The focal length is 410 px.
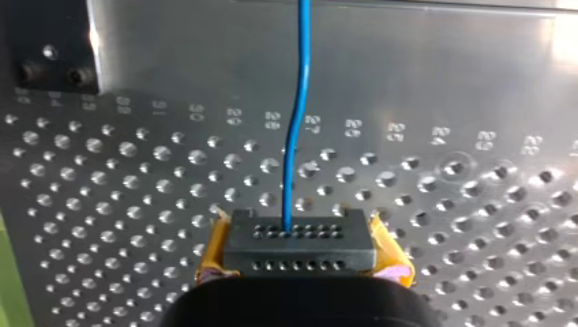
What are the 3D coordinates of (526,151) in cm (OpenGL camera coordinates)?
(10.7, 1.0, -18.7)

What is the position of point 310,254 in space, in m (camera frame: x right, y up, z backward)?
(0.005, -0.020, -0.106)

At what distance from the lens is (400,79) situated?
0.605 feet

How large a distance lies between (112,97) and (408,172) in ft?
0.512

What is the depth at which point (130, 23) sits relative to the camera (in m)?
0.197

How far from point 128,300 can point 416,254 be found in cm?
18.8

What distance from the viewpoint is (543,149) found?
7.29 inches

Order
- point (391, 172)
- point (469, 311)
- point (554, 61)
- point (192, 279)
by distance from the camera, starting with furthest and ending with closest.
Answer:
point (192, 279), point (469, 311), point (391, 172), point (554, 61)

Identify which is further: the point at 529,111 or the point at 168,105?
the point at 168,105

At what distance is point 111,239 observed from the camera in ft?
0.833

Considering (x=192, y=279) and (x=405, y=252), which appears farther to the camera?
(x=192, y=279)

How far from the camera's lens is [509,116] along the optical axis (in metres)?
0.182

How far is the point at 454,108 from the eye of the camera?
0.185 m

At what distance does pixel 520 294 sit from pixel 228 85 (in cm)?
18.7

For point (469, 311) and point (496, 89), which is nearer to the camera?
point (496, 89)

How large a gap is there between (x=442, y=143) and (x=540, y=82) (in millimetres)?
46

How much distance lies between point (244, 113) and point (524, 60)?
126 mm

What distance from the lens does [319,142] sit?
20.4cm

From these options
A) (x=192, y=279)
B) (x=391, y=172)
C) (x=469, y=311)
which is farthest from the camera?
(x=192, y=279)

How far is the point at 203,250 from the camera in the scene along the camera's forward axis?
0.801 feet

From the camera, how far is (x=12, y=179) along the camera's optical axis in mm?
249

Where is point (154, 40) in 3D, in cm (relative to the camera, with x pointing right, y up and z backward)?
(-6.5, 6.5, -19.8)
